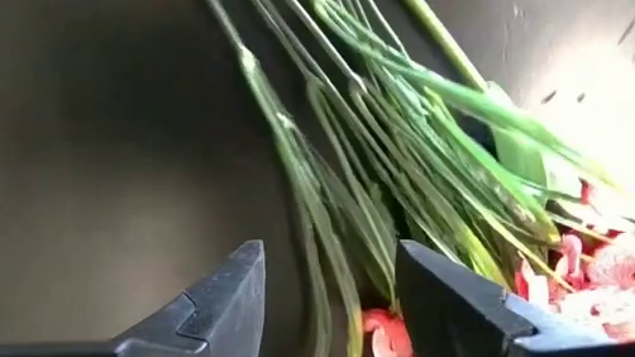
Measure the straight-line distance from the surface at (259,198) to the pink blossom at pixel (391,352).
8.1 cm
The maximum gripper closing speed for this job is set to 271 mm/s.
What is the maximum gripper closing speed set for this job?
271 mm/s
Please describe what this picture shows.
Green stems and pinkish-red flowers lie on a dark surface, with two dark gripper fingers visible at the bottom edge.
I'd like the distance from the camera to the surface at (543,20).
16.6 cm
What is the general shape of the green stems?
Long and thin
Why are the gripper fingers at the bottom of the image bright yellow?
They are dark grey or black, not yellow.
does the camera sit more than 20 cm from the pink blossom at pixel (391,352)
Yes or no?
no
